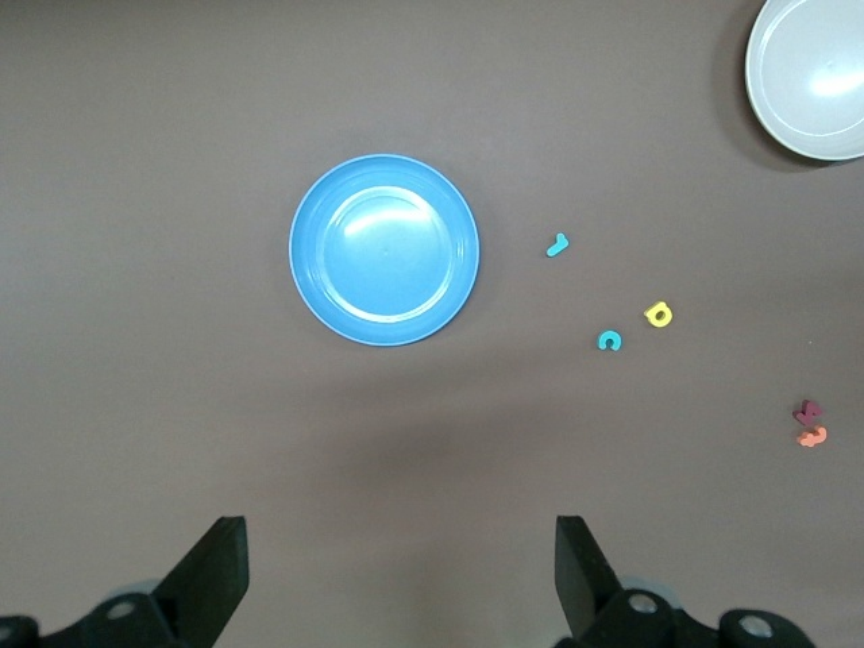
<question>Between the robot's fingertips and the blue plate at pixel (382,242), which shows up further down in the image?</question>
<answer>The robot's fingertips</answer>
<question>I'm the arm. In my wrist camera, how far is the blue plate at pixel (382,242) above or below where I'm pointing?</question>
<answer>Up: 121 mm</answer>
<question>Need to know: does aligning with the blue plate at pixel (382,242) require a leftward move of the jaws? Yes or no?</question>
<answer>Yes</answer>
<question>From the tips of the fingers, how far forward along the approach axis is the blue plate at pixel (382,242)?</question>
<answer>Roughly 408 mm</answer>
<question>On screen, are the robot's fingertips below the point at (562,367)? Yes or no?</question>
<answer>Yes</answer>
